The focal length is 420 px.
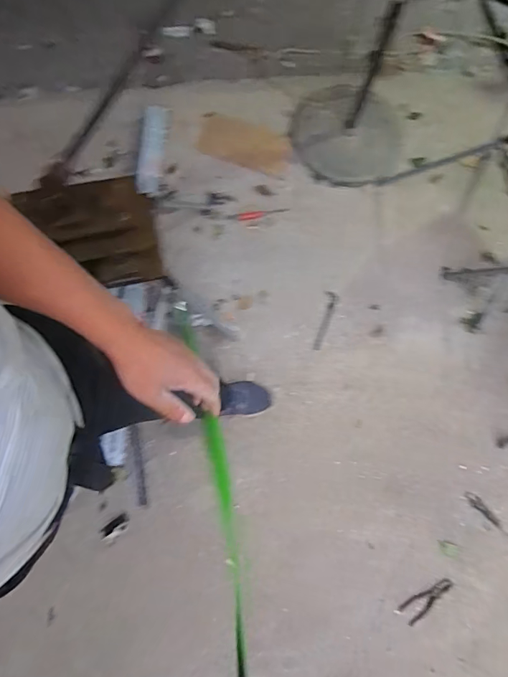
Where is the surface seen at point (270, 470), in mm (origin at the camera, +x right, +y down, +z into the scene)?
(54, 422, 1350)

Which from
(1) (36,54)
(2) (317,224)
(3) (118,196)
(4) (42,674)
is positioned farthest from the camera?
(1) (36,54)

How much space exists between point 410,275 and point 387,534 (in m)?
0.89

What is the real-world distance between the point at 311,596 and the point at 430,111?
1.83 meters

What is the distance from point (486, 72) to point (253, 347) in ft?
5.21

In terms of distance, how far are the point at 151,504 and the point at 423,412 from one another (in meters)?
0.93

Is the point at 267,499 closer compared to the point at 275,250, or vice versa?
the point at 267,499

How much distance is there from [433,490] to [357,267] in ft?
2.62

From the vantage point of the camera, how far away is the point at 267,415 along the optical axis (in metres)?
1.40

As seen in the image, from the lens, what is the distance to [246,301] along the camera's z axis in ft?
4.94

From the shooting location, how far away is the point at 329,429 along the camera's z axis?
1396mm

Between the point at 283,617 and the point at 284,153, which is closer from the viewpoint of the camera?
the point at 283,617

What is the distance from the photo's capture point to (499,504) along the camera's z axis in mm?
1335

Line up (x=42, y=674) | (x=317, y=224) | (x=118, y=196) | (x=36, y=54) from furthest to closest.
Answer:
(x=36, y=54)
(x=317, y=224)
(x=42, y=674)
(x=118, y=196)

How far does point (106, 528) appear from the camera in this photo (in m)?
1.26

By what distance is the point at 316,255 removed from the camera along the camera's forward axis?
156.8 cm

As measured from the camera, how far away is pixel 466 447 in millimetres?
1380

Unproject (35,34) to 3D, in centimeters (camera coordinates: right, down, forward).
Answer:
(-92.3, -128.6, 178.7)

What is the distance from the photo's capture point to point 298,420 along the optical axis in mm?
1400

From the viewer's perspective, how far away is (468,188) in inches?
64.65

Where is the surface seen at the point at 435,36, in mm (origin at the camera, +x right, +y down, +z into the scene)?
(792, -1314, 1843)

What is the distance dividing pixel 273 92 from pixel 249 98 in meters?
0.10

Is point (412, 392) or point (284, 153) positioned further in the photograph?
point (284, 153)
